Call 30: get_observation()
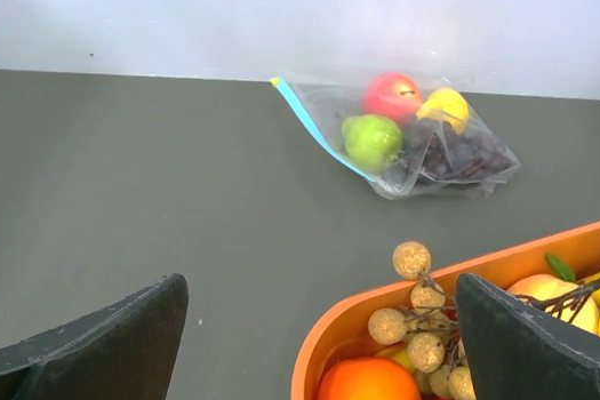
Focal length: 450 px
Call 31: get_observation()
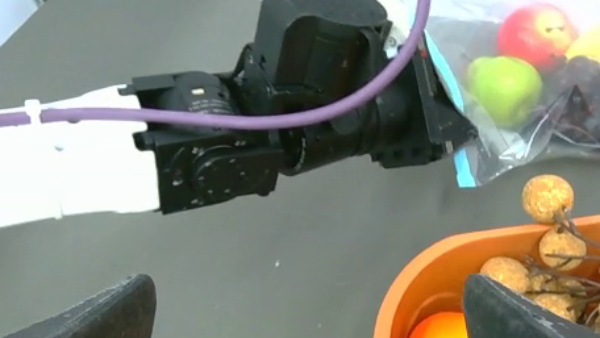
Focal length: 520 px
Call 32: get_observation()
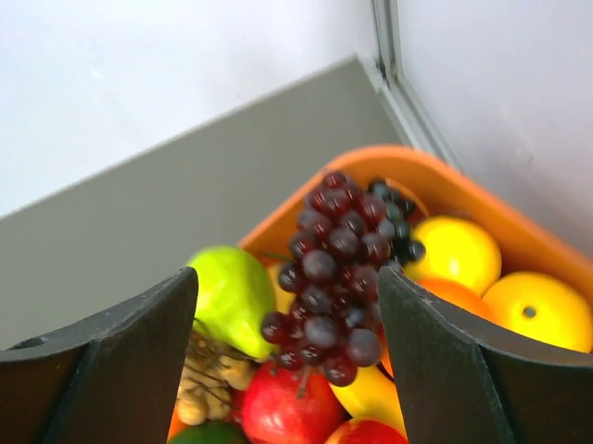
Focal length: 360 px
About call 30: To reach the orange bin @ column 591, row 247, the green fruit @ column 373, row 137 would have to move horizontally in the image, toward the right.
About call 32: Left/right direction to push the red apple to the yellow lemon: right.
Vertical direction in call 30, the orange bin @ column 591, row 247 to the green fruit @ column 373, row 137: up.
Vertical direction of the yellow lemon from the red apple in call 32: up
